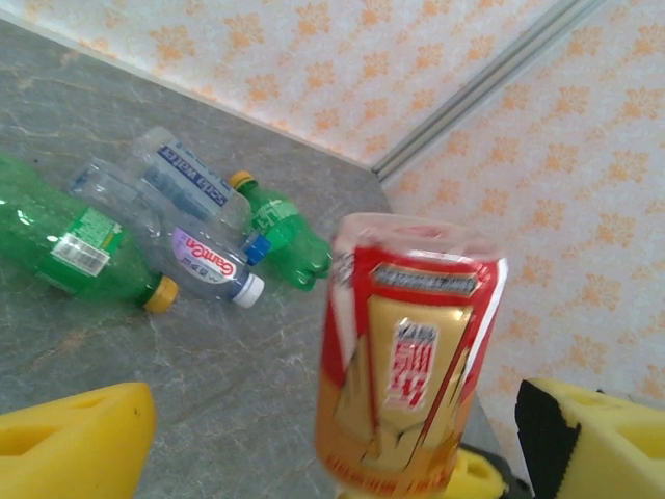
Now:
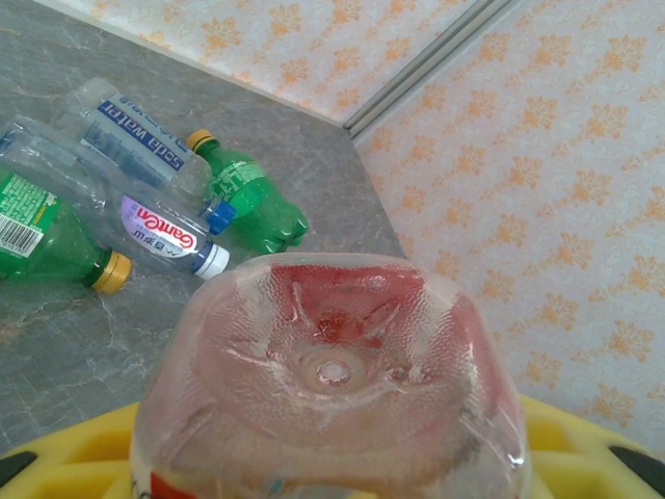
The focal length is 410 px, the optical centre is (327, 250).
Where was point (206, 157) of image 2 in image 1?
[246, 195]
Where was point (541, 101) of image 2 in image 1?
[563, 147]
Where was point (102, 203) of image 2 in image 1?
[156, 233]
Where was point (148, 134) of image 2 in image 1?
[197, 174]
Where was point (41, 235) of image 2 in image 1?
[107, 258]
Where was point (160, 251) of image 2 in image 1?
[203, 277]
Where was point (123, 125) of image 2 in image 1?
[177, 166]
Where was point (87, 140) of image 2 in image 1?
[146, 179]
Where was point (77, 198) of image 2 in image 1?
[135, 228]
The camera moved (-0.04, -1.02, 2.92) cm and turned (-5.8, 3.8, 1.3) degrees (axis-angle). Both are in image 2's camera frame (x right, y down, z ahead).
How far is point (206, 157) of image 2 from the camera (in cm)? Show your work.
Same point in image 1: (246, 195)
Lens distortion: small
Without the rotation = (246, 195) rotated by (5.8, -3.8, -1.3) degrees = (214, 153)
Disparity in x = 214 − 206 = 8 px, too small to triangulate
Depth by eye ≈ 42.6 cm
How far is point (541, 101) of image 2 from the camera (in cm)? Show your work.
Same point in image 1: (563, 147)
Lens distortion: small
Without the rotation = (563, 147) rotated by (5.8, -3.8, -1.3) degrees = (532, 101)
Disparity in x = 532 − 541 = -9 px, too small to triangulate
Depth by eye ≈ 63.2 cm
